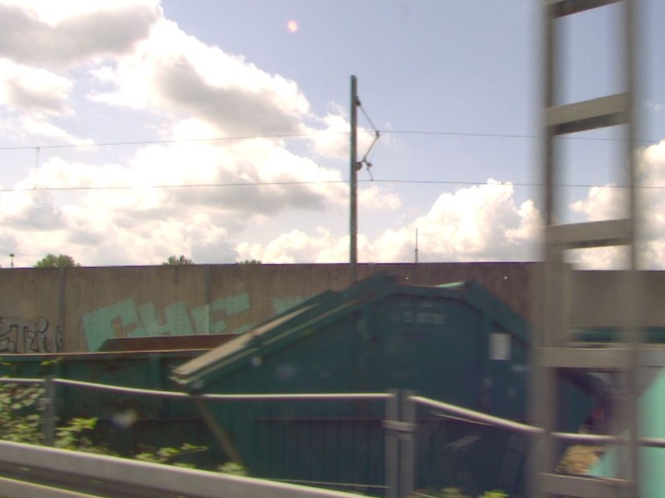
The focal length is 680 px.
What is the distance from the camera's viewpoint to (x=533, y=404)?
17.6 feet

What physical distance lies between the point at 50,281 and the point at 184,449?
2323 cm

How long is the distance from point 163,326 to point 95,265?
356 centimetres

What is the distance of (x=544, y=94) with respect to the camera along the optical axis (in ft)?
7.38

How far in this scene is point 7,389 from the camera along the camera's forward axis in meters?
7.58

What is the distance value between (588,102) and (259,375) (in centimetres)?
331

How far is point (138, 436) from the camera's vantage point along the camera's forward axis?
705cm

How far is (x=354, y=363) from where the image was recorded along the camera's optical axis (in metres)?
5.05

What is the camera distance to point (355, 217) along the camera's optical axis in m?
16.6

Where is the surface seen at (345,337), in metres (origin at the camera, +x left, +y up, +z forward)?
(-0.10, -0.63, 5.08)

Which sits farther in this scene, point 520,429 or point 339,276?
point 339,276

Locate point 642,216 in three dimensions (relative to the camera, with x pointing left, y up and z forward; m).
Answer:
(-0.95, 0.11, 1.98)

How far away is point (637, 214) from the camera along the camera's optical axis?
1982 mm

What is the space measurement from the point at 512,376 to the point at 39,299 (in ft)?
85.7

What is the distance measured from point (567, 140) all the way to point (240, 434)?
3.26 metres

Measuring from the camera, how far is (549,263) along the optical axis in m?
2.19

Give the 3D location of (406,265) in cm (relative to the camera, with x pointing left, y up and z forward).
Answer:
(-260, -54, 2363)

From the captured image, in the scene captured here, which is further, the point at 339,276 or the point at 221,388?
the point at 339,276

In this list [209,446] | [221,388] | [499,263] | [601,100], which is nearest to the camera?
[601,100]

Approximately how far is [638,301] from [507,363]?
11.6 ft

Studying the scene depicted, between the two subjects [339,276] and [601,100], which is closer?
[601,100]

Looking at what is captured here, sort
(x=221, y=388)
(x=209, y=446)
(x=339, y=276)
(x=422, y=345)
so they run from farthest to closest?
(x=339, y=276)
(x=209, y=446)
(x=422, y=345)
(x=221, y=388)

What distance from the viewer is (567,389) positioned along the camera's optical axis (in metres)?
2.08
